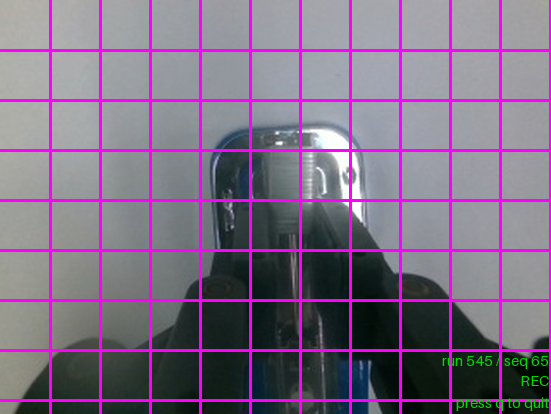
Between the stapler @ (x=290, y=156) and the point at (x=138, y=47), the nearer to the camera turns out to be the stapler @ (x=290, y=156).
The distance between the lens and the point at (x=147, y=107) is 15 cm.
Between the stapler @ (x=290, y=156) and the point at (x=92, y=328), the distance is 12 cm.
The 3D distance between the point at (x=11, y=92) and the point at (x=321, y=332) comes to 15 cm.
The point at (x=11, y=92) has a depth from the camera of 15 cm.
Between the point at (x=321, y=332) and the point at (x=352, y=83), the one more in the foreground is the point at (x=321, y=332).
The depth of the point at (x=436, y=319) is 6 cm.
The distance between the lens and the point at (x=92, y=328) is 15 cm.
